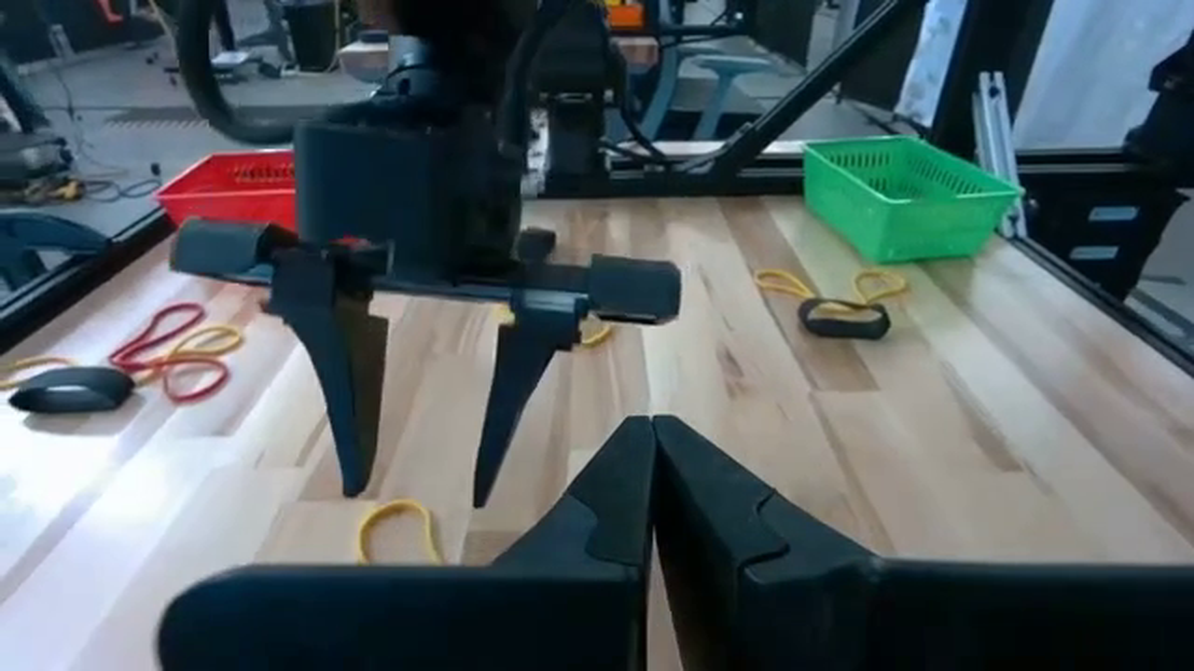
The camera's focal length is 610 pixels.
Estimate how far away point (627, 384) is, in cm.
34.9
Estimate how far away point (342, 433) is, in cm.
22.6
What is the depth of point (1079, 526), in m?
0.262
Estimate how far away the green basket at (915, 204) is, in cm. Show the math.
Real size ~ 16.0 cm
Edge pixels: (806, 199), (1015, 199)
Size in pixels = 1015 - 806 = 209 px
Depth = focal length * real size / size in pixels = 610 * 16.0 / 209 = 46.7 cm
